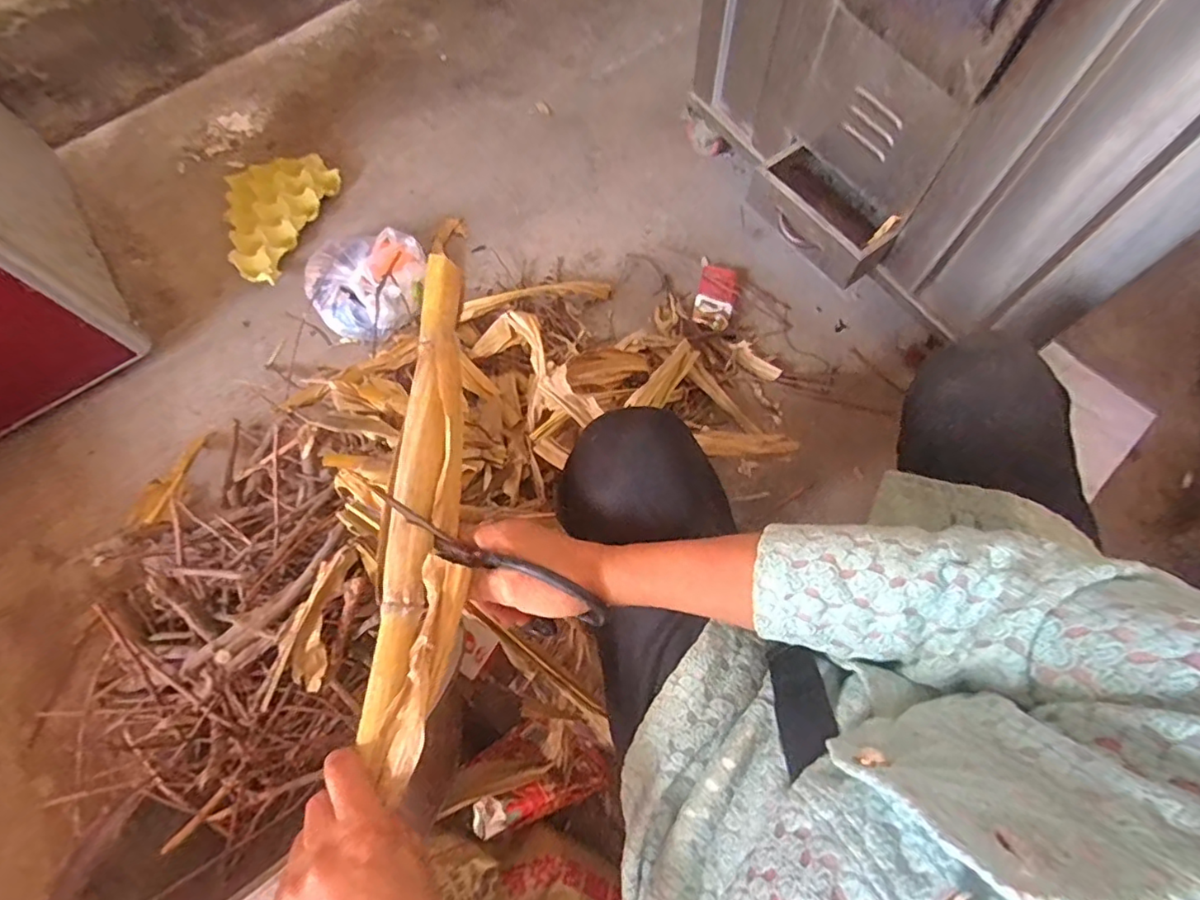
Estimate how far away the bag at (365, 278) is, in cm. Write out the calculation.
Edge pixels: (304, 274), (425, 273)
True span ≈ 20.1 cm
Span in the image = sqrt((425 - 304)^2 + (274 - 273)^2) = 121 px
Focal length ≈ 590 px
Depth = focal length * true span / span in the image = 590 * 20.1 / 121 = 98.0 cm
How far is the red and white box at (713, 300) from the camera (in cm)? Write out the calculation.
Edge pixels: (725, 266), (709, 328)
True span ≈ 10.7 cm
Span in the image = sqrt((725 - 709)^2 + (328 - 266)^2) = 64 px
Depth = focal length * true span / span in the image = 590 * 10.7 / 64 = 98.6 cm
